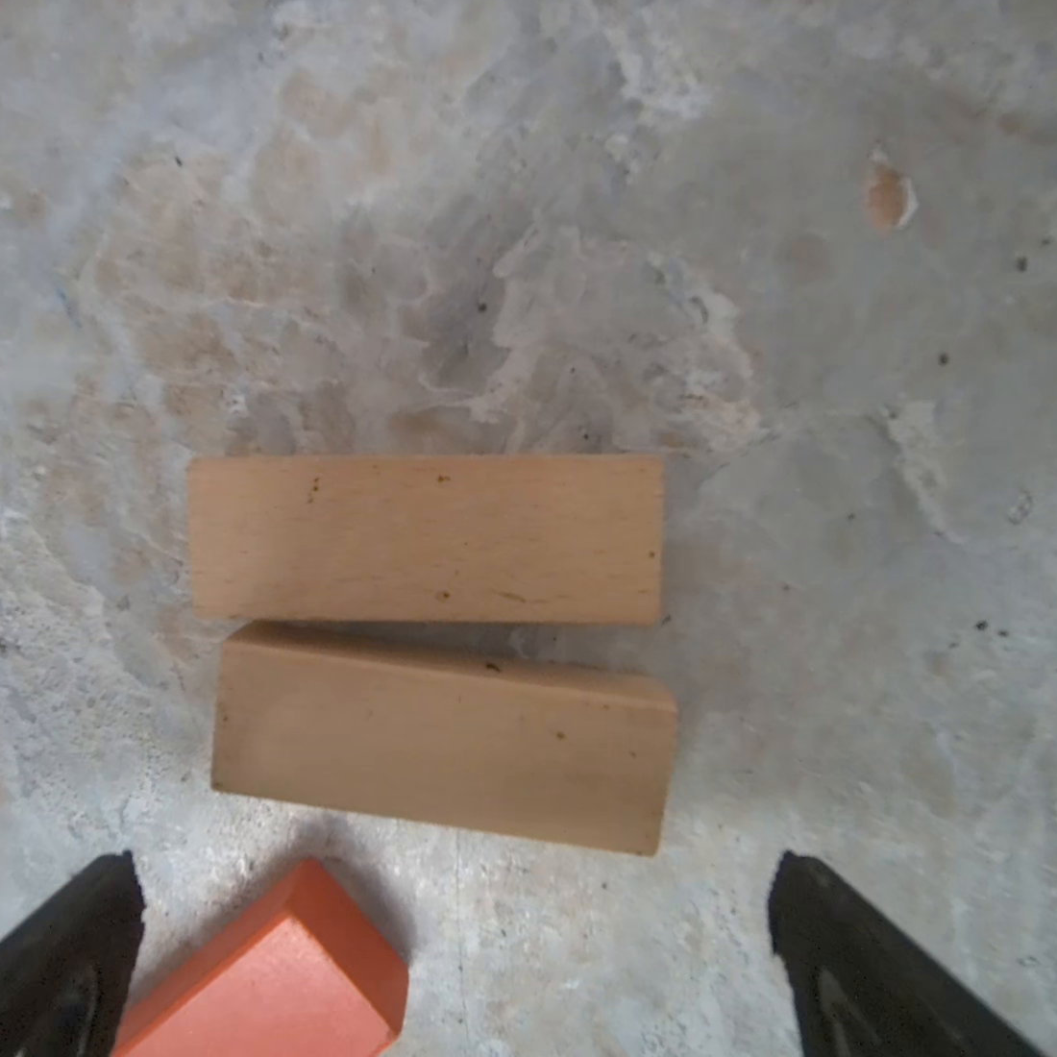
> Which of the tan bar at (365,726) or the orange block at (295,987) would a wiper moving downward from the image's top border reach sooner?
the tan bar
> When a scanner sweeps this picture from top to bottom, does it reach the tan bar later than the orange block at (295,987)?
no
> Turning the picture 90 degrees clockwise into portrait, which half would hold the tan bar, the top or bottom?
top
